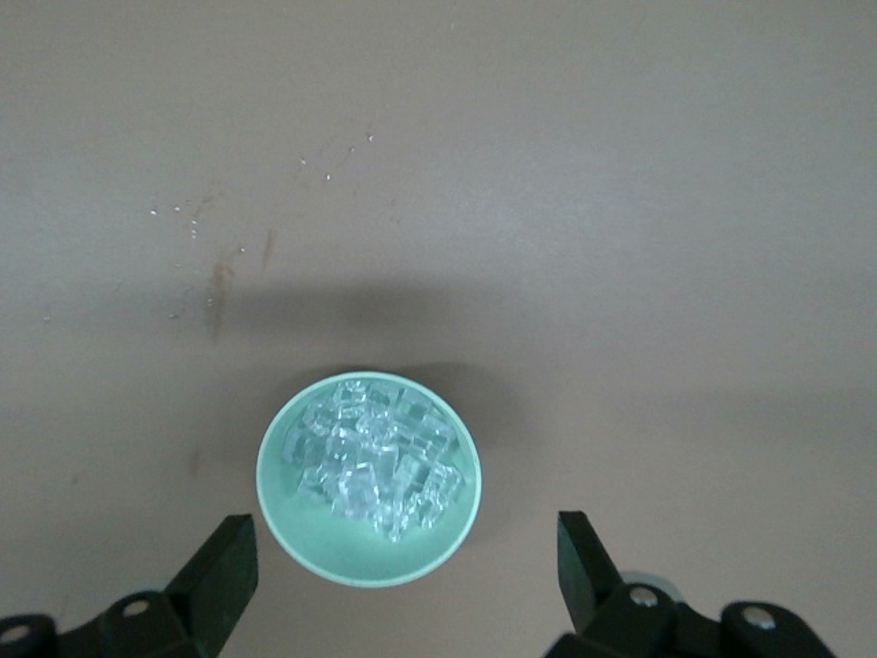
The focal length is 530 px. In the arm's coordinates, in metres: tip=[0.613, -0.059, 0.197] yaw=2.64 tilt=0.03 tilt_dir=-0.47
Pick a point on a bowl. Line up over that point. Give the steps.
Bowl: pixel (343, 549)
Spot straight below the gripper: (429, 394)
Offset right in the picture ≈ -0.057 m
Offset up in the picture ≈ -0.102 m
Picture right, in the arm's axes = (cos(yaw), sin(yaw)) = (cos(2.64), sin(2.64)) = (-0.877, 0.481)
Picture up, in the arm's axes = (-sin(yaw), cos(yaw)) = (-0.481, -0.877)
Move = offset right × picture right + offset up × picture up = -0.057 × (-0.877, 0.481) + (-0.102) × (-0.481, -0.877) = (0.099, 0.062) m
New position = tip + move = (0.613, -0.059) + (0.099, 0.062) = (0.712, 0.003) m
Distance to move = √(0.099² + 0.062²) = 0.117 m
Lined up already (within 0.02 m)? 0.117 ≥ 0.02, so no
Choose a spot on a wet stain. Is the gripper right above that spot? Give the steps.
Wet stain: pixel (272, 233)
Spot straight below the gripper: (429, 394)
Offset right in the picture ≈ -0.102 m
Offset up in the picture ≈ 0.104 m
Picture right, in the arm's axes = (cos(yaw), sin(yaw)) = (cos(2.64), sin(2.64)) = (-0.877, 0.481)
Picture up, in the arm's axes = (-sin(yaw), cos(yaw)) = (-0.481, -0.877)
Move = offset right × picture right + offset up × picture up = -0.102 × (-0.877, 0.481) + 0.104 × (-0.481, -0.877) = (0.039, -0.140) m
New position = tip + move = (0.613, -0.059) + (0.039, -0.140) = (0.652, -0.199) m
Distance to move = √(0.039² + (-0.140)²) = 0.145 m
Lined up (within 0.02 m)? 0.145 ≥ 0.02, so no
